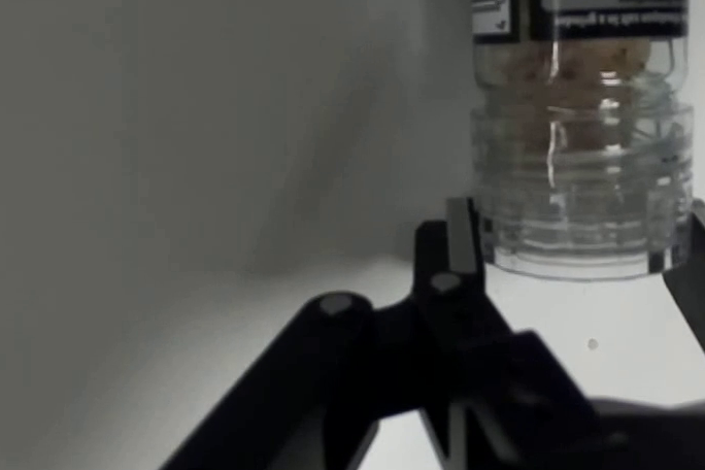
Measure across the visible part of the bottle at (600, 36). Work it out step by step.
Physical size ≈ 3.9 cm
Opposite edges: (472, 36), (686, 36)
Apparent size = 686 − 472 = 214 px
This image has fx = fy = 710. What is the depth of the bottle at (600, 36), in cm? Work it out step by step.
Distance = focal length × physical size ÷ apparent size = 710 × 3.9 ÷ 214 = 12.9 cm
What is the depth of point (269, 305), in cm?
14.8
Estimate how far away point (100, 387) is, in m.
0.138
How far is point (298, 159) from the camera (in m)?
0.146
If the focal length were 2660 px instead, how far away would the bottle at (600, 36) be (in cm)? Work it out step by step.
Distance = focal length × physical size ÷ apparent size = 2660 × 3.9 ÷ 214 = 48.5 cm
